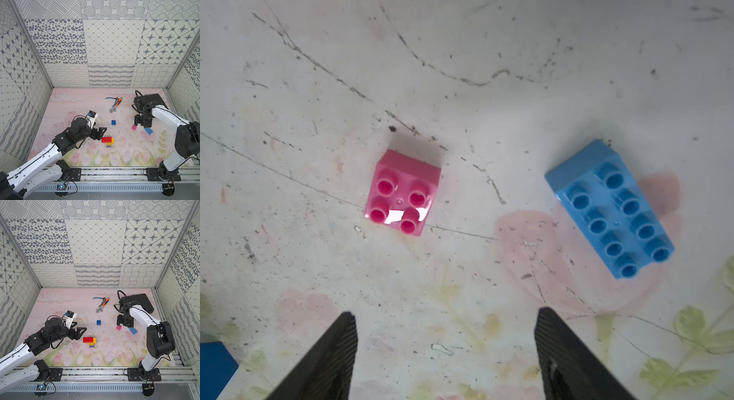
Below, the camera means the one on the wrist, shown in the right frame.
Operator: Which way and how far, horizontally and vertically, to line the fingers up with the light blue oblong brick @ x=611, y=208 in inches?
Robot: Slide 3.1 inches to the right and 0.6 inches up.
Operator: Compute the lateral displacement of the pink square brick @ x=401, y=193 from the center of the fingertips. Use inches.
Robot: Close to 0.9 inches to the left.
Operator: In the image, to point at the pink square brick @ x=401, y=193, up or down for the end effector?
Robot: The answer is up.
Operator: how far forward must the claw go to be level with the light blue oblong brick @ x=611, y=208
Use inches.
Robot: About 1.8 inches.
